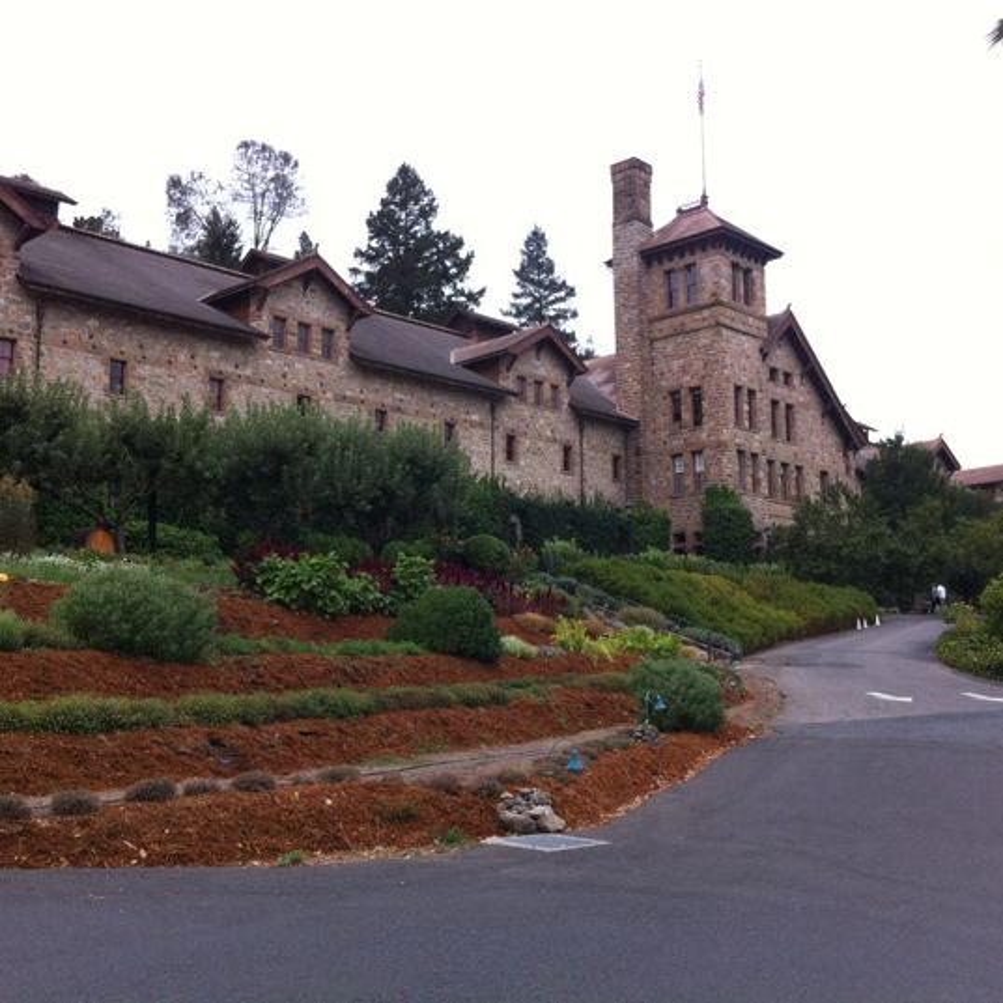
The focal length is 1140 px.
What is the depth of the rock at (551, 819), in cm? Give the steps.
Edges: (536, 820), (565, 820)
Real span ≈ 25.6 cm
Span in the image = 565 - 536 = 29 px
Depth = focal length × real span / span in the image = 1140 × 25.6 / 29 = 1006.3 cm
